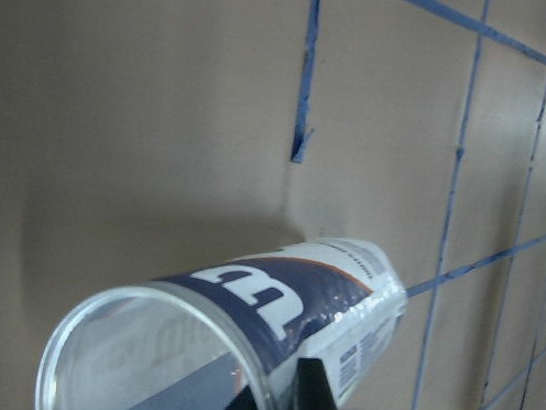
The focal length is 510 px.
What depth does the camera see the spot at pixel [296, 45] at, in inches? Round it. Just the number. 12
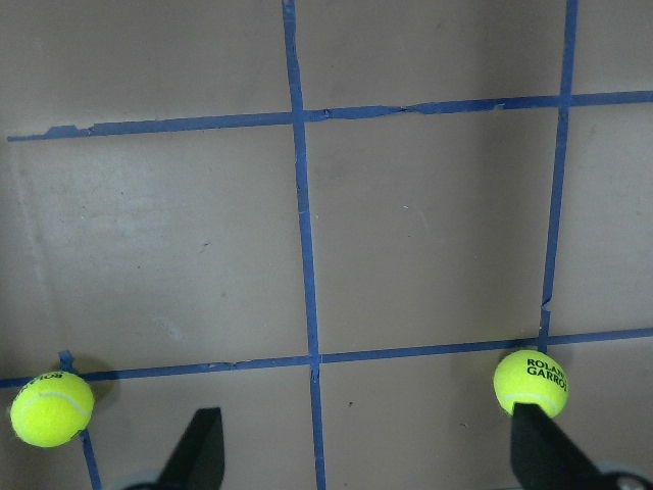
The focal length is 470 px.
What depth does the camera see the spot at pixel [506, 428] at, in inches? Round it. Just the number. 20
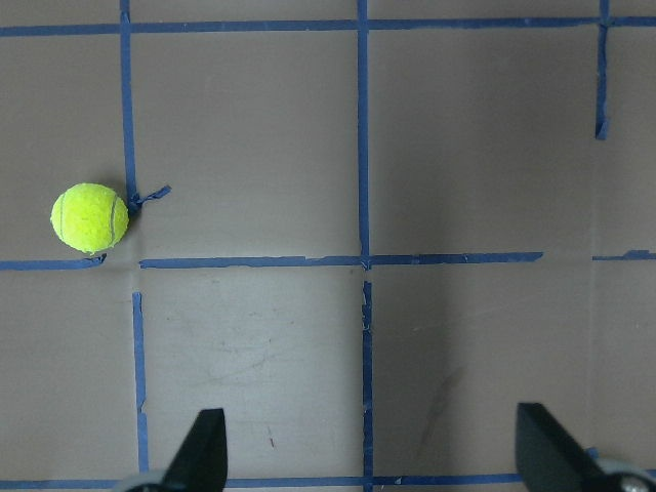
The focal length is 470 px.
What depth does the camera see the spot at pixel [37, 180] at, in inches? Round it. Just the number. 19
